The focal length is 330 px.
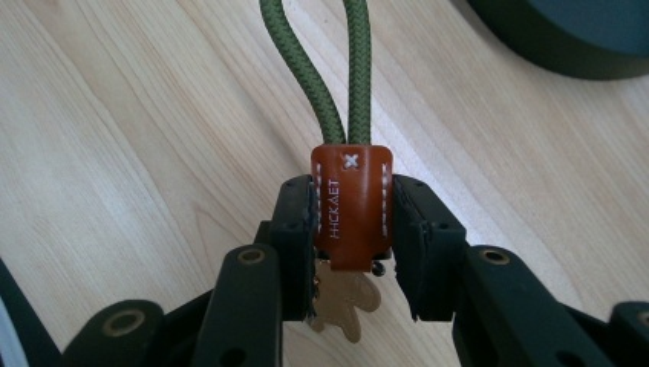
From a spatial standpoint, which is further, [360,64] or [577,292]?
[577,292]

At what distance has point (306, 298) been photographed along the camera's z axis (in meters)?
0.08

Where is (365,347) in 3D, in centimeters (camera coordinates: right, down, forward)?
(2.1, 8.4, 16.8)

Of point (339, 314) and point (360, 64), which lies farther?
point (339, 314)

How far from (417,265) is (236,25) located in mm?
163

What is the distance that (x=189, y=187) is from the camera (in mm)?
176

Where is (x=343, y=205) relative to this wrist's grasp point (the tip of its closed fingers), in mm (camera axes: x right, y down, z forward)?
(-3, 0, -18)

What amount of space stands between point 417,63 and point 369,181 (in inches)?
4.37

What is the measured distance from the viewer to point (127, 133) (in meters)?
0.18

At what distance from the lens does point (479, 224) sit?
17.1 centimetres

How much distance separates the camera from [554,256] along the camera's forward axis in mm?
169

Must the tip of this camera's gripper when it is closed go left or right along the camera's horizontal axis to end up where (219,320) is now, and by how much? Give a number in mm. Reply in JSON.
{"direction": "left", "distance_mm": 26}

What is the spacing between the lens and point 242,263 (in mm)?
68

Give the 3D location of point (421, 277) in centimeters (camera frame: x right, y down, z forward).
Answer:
(2.3, 2.2, 7.7)

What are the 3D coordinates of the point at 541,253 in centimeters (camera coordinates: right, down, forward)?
(11.1, 3.6, 17.0)

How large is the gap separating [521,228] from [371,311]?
0.289ft

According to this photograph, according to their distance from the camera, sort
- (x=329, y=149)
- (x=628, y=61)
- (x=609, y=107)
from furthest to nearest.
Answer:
(x=609, y=107), (x=628, y=61), (x=329, y=149)

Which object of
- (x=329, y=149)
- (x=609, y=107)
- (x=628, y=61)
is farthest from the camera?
(x=609, y=107)

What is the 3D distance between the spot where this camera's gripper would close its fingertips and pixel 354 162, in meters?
0.02

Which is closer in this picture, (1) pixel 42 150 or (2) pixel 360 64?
(2) pixel 360 64

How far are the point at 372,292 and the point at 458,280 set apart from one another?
0.10 metres

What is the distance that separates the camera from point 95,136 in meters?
0.18

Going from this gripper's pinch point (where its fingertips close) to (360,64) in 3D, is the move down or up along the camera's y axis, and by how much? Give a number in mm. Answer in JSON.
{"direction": "up", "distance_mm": 42}

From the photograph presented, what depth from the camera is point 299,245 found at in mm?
76

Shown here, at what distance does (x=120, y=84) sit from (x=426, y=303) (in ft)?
0.62

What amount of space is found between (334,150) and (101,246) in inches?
5.94

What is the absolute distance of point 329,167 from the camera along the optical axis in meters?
0.10
